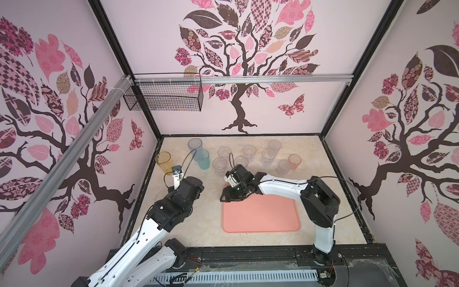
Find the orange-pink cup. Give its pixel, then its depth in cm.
(295, 160), 100.6 cm
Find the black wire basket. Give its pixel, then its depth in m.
(188, 96), 0.815 m
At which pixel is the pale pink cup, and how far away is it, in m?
(284, 165), 0.988 m
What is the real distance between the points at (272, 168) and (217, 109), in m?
0.516
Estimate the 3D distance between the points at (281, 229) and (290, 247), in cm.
7.9
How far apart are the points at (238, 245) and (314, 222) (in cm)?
40.8
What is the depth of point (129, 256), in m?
0.420
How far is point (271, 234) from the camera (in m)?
0.823
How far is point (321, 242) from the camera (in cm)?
61.7
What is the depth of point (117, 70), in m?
0.844
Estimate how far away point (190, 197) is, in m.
0.544
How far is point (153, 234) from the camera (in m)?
0.449
